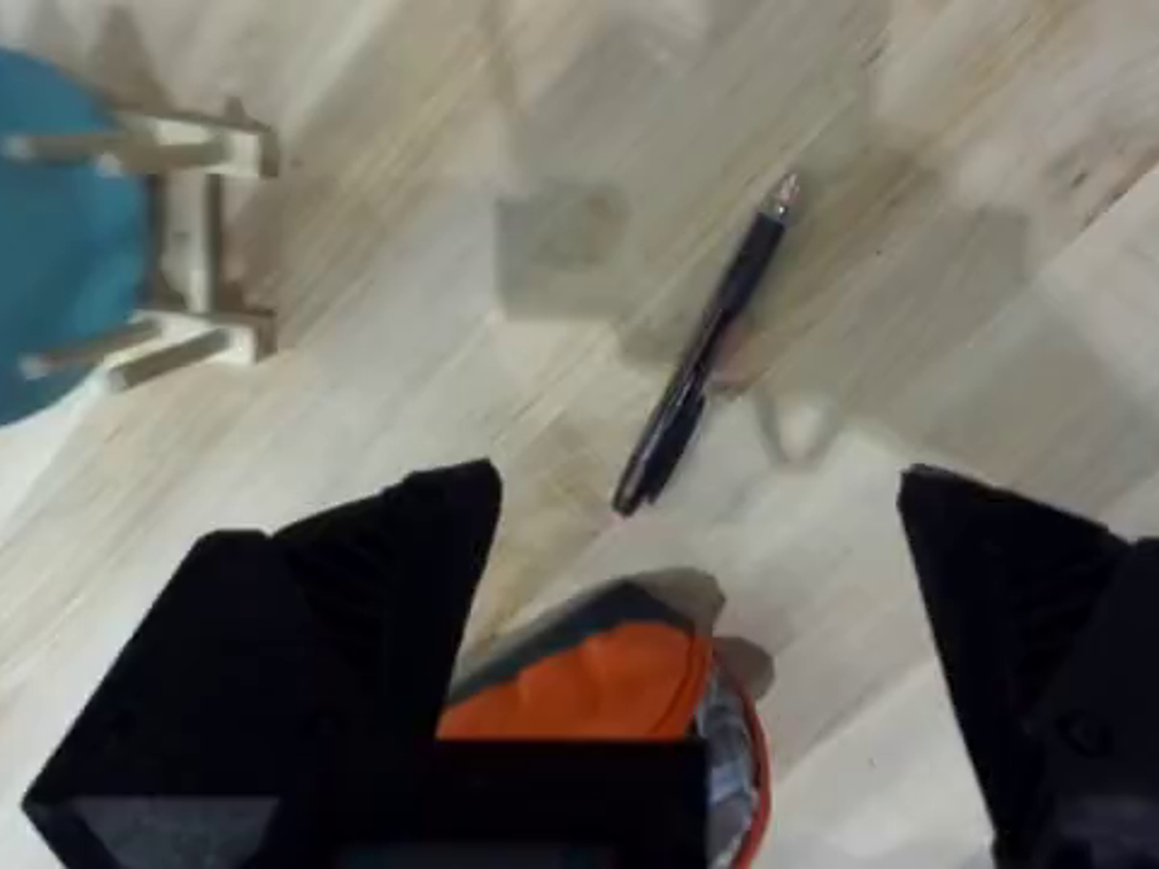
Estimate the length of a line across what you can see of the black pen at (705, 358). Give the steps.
Real size ≈ 14.4 cm
Endpoints: (627, 515), (796, 176)
Size in the image = √((796 − 627)² + (515 − 176)²) = 379 px
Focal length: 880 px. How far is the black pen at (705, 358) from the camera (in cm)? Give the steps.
Distance from the camera = focal length × real size ÷ size in the image = 880 × 14.4 ÷ 379 = 33.4 cm
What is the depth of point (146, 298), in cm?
32.3
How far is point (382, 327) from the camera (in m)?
0.337
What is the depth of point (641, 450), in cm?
34.2
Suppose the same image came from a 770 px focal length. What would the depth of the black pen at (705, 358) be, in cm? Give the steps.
Distance from the camera = focal length × real size ÷ size in the image = 770 × 14.4 ÷ 379 = 29.3 cm
